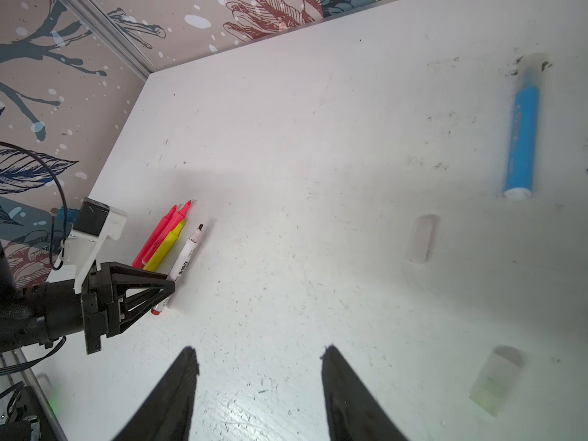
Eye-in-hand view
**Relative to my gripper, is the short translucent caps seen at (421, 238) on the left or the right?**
right

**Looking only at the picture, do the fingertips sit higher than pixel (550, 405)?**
yep

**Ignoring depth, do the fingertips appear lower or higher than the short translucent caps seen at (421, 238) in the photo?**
lower

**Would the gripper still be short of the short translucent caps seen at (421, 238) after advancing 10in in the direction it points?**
nope

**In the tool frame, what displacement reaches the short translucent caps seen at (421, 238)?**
right: 6.0in, down: 1.3in, forward: 5.3in

